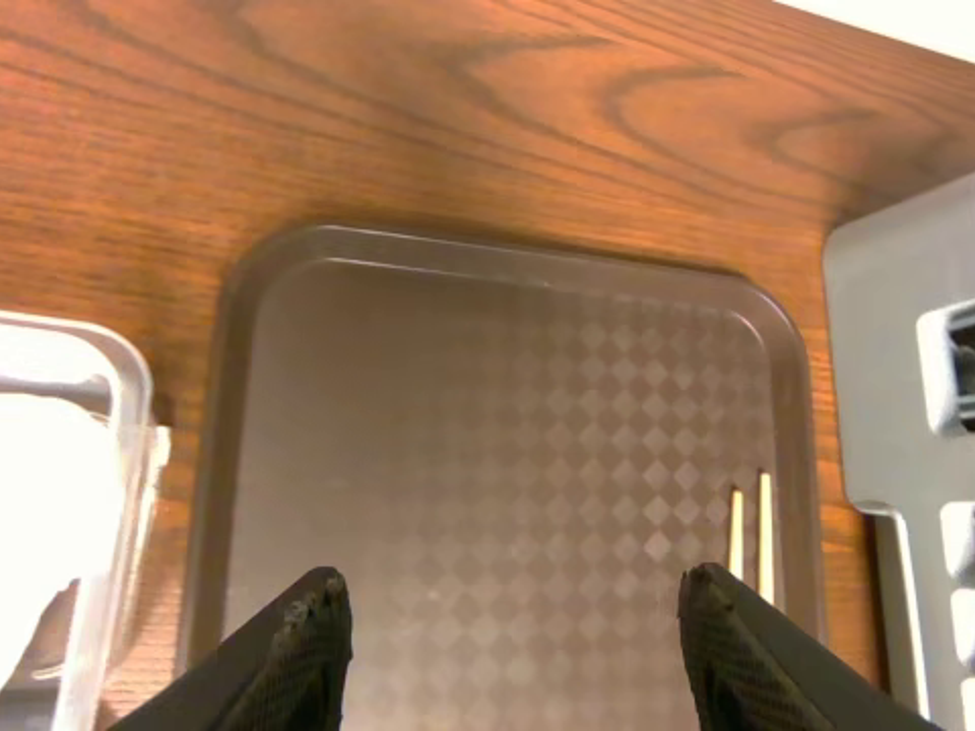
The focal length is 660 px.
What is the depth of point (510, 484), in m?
0.309
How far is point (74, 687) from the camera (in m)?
0.167
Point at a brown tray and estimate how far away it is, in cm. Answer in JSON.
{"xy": [500, 409], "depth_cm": 31.5}
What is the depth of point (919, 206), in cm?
34.5
